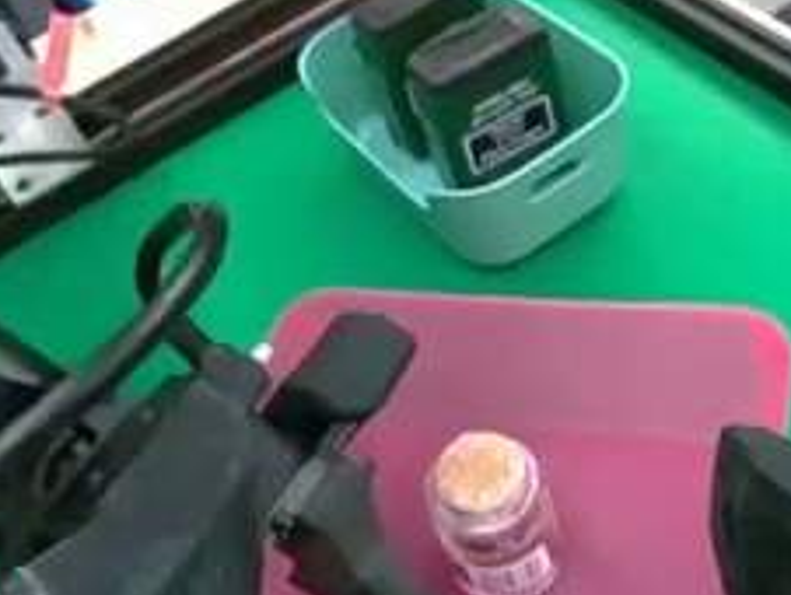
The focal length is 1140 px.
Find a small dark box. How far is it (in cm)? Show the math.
Pixel: (477, 71)
Opposite edges: (424, 124), (556, 67)
Span in the image = sqrt((556 - 424)**2 + (124 - 67)**2) = 144 px
Actual span ~ 6.3 cm
Distance = focal length * actual span / span in the image = 1140 * 6.3 / 144 = 49.9 cm
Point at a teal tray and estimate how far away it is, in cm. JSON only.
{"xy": [495, 218], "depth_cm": 47.9}
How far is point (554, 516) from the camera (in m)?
0.405
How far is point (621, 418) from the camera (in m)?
0.441
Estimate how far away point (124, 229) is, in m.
0.600
